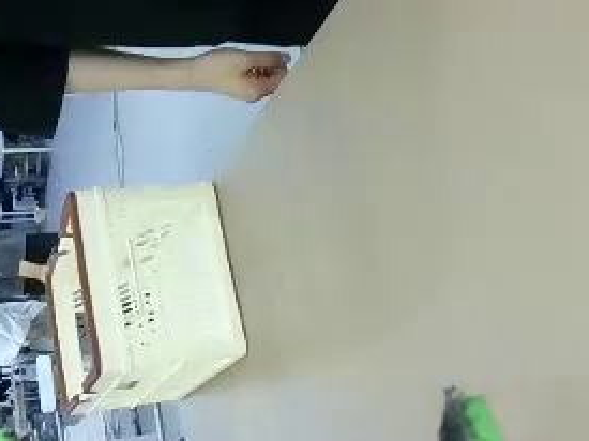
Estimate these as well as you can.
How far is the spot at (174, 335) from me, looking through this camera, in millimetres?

Looks like 983 mm.

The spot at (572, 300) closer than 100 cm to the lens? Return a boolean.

True

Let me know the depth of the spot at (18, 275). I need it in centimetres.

Estimated at 291.9 cm.

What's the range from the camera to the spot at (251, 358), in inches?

Somewhere near 39.5 in.

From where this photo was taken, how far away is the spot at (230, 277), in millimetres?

Estimated at 1047 mm.

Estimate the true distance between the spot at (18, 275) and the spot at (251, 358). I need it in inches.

About 85.9 in.

